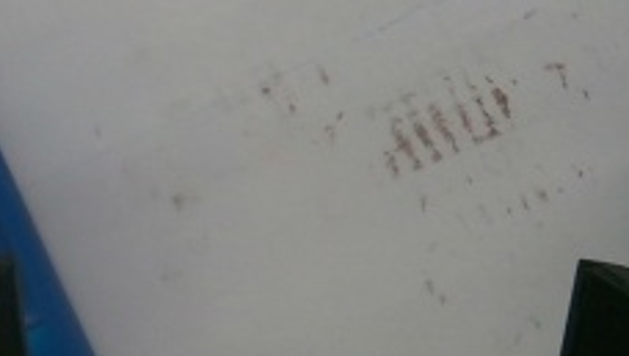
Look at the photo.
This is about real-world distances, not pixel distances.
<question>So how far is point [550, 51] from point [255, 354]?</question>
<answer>8.9 in</answer>
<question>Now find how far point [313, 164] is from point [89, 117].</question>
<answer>4.9 in</answer>
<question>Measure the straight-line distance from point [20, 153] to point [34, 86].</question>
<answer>1.5 in</answer>
